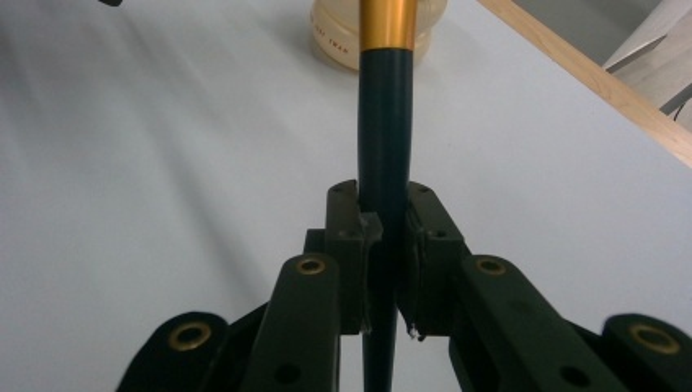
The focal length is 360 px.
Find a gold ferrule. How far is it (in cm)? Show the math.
Location: (381, 28)
Opposite edges: (361, 26), (413, 26)
Apparent span = 413 - 361 = 52 px
Actual span ~ 1.2 cm
Distance = focal length * actual span / apparent span = 360 * 1.2 / 52 = 8.3 cm
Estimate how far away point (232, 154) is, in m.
0.223
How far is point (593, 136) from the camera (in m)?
0.303
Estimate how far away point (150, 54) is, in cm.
25.6
